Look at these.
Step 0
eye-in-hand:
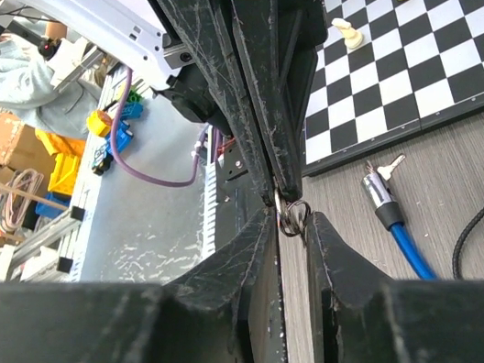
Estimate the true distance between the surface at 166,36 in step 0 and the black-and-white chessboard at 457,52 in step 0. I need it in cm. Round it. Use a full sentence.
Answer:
A straight line from the surface at 166,36 in step 0 to the black-and-white chessboard at 457,52 in step 0 would be 33 cm long.
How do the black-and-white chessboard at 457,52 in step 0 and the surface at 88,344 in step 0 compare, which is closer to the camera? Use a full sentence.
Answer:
Of the black-and-white chessboard at 457,52 in step 0 and the surface at 88,344 in step 0, nearest the camera position is the surface at 88,344 in step 0.
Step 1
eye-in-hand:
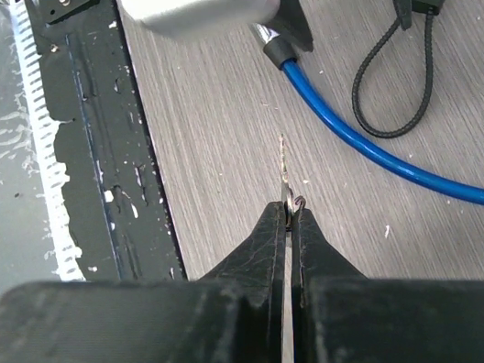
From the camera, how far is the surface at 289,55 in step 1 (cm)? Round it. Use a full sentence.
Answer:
The surface at 289,55 in step 1 has a depth from the camera of 33 cm.
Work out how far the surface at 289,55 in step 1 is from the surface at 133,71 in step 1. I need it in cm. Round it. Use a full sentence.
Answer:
From the surface at 289,55 in step 1 to the surface at 133,71 in step 1 it is 17 cm.
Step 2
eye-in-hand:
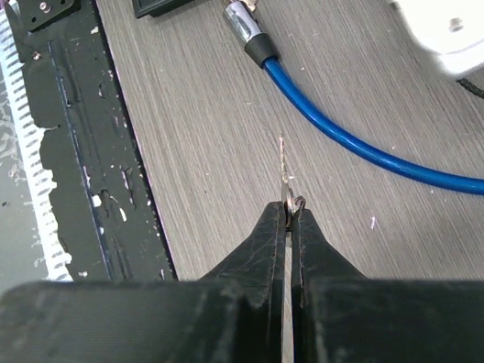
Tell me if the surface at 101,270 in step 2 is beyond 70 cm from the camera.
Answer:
No.
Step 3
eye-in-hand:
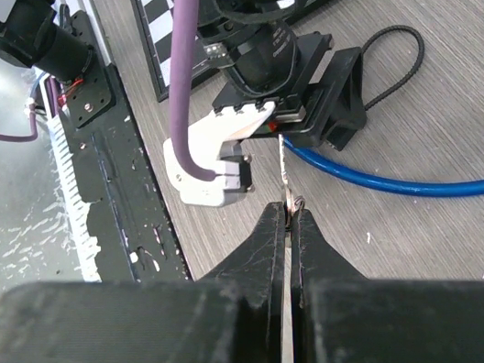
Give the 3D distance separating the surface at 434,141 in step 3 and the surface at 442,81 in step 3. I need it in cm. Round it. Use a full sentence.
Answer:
The surface at 434,141 in step 3 and the surface at 442,81 in step 3 are 6 cm apart.
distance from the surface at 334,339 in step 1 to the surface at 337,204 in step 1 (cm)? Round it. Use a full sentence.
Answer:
The real-world distance between the surface at 334,339 in step 1 and the surface at 337,204 in step 1 is approximately 29 cm.
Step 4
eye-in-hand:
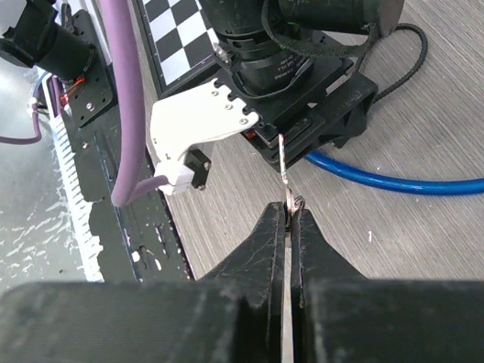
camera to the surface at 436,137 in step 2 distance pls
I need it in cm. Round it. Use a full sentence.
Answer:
The surface at 436,137 in step 2 is at a depth of 29 cm.
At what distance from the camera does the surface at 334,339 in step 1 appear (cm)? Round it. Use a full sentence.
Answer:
Measured from the camera, the surface at 334,339 in step 1 is 3 cm away.
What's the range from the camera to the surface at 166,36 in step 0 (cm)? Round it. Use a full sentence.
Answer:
The camera is separated from the surface at 166,36 in step 0 by 48 cm.
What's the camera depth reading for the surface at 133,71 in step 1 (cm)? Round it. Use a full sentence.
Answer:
As far as I can tell, the surface at 133,71 in step 1 is 42 cm from the camera.
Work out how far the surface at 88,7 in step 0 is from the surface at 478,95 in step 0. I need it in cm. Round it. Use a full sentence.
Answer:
Taking depth into account, the surface at 88,7 in step 0 and the surface at 478,95 in step 0 are 42 cm apart.
